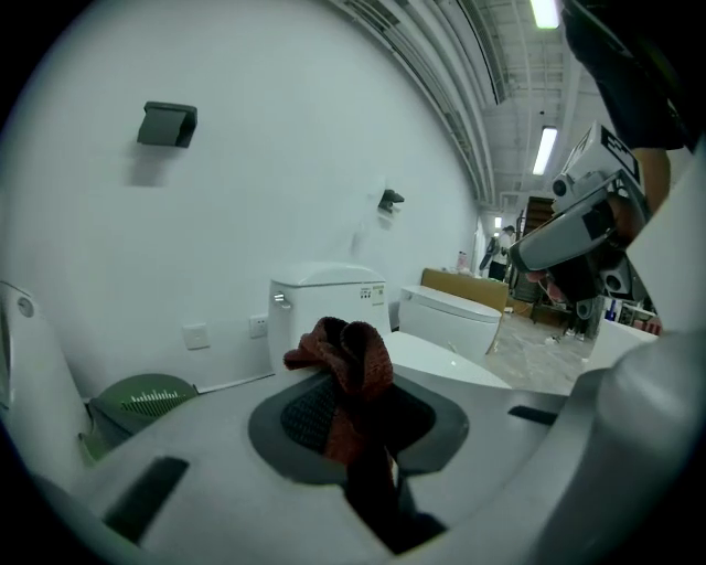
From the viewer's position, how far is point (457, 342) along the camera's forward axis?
0.901 m

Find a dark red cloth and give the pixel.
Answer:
(351, 370)

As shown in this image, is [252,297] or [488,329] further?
[488,329]

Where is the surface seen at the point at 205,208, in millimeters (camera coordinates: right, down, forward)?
(-488, -244, 426)

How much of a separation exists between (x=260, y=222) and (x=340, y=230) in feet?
1.296

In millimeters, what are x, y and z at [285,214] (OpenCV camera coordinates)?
(-272, -272, 631)

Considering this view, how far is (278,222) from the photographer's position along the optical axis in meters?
0.620

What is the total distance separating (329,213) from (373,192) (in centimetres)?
36.3

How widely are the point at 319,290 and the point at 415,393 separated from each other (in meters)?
0.376

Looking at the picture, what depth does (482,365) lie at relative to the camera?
1.032 metres

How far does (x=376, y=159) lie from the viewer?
90.0 cm

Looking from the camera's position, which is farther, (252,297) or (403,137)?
(403,137)

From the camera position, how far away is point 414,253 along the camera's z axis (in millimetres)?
1458

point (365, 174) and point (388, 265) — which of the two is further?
point (388, 265)

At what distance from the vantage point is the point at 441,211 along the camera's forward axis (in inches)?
70.13

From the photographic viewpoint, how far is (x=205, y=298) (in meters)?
0.483

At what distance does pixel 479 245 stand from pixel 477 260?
499mm

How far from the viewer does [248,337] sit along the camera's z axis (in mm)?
620
